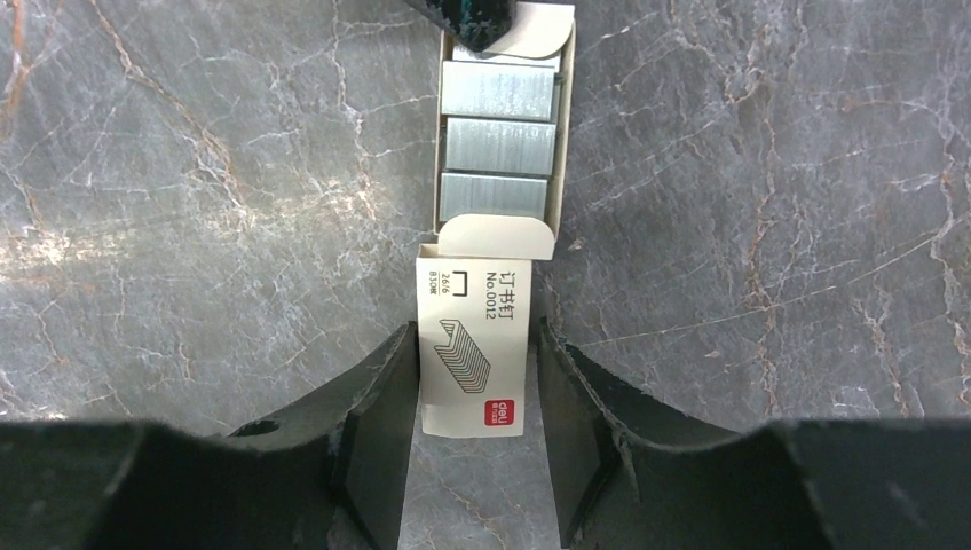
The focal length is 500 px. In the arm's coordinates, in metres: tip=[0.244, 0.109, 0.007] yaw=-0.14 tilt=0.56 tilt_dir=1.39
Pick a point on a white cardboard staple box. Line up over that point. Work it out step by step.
White cardboard staple box: at (473, 269)
Where the gripper would land: (477, 332)
Offset right in the image ~ -0.001 m
Offset up in the image ~ 0.024 m
Image right, in the arm's axes = (cos(yaw), sin(yaw)) = (cos(-0.14), sin(-0.14)) = (0.990, -0.140)
Image up, in the arm's axes = (-sin(yaw), cos(yaw)) = (0.140, 0.990)
Move = offset right * image right + offset up * image up = -0.001 * (0.990, -0.140) + 0.024 * (0.140, 0.990) = (0.002, 0.024) m
Target = tip + move = (0.244, 0.109) + (0.002, 0.024) = (0.246, 0.133) m
Length of the move = sqrt(0.002**2 + 0.024**2) = 0.024 m
Lined up before the move (within 0.02 m)? 0.024 >= 0.02, so no
